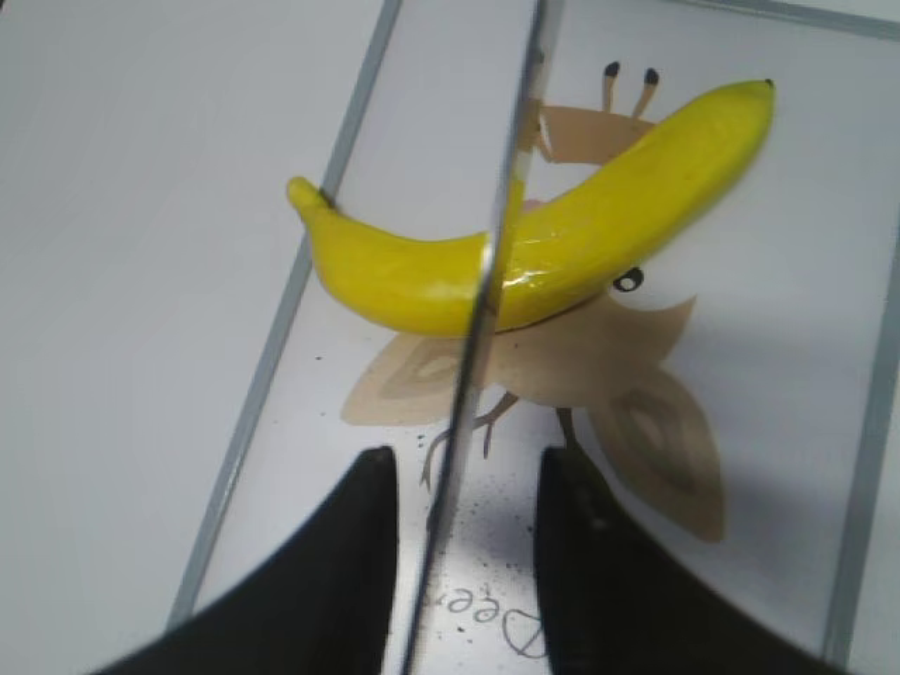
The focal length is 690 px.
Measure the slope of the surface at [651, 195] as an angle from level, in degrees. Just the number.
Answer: 10
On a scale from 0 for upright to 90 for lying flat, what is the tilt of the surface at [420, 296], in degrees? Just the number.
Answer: 69
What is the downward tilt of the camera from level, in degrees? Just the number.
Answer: 76
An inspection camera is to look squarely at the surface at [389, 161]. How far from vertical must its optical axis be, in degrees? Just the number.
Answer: 1
